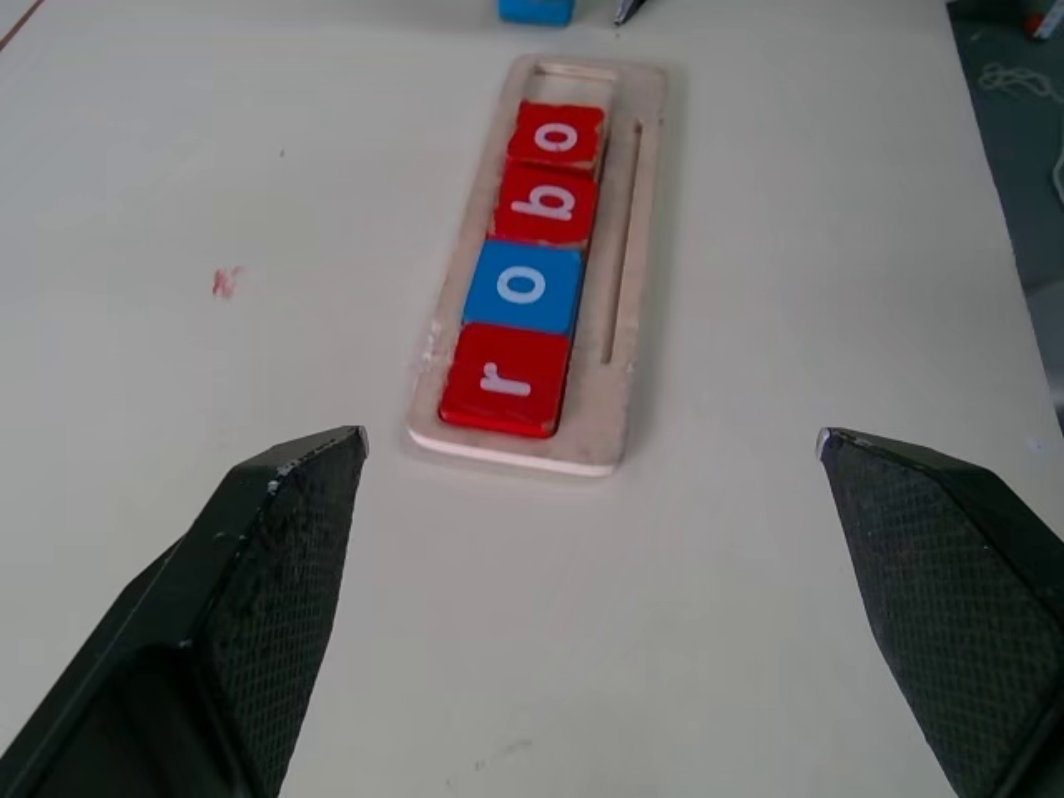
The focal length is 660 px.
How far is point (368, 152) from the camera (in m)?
0.227
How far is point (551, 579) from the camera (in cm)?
16.2
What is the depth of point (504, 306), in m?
0.189
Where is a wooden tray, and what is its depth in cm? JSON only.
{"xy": [586, 448], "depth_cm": 17.4}
